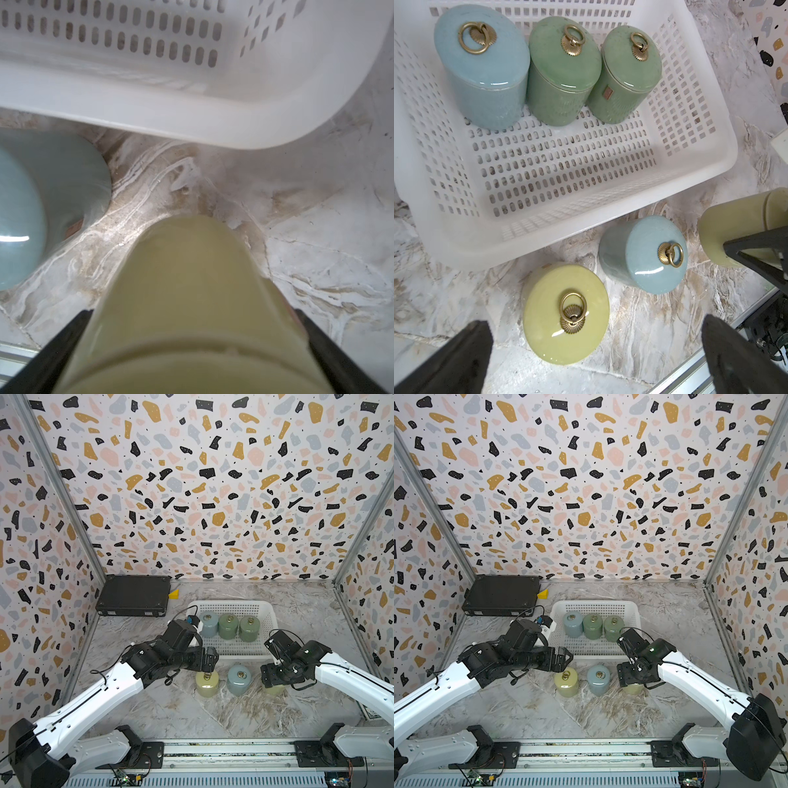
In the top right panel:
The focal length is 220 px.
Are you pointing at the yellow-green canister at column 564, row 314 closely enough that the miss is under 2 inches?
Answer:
no
